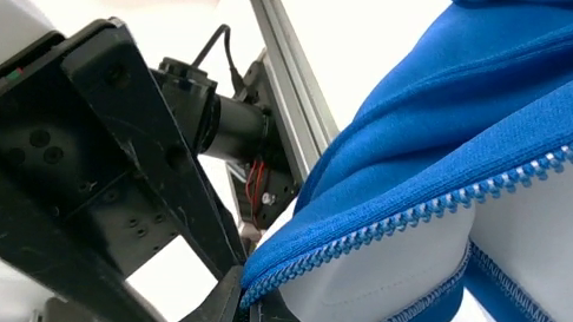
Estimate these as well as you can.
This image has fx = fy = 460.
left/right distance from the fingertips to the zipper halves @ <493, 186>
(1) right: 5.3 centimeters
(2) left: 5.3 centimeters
1

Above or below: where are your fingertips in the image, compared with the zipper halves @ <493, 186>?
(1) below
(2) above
1

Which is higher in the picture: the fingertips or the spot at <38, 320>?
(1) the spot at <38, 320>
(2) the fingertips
2

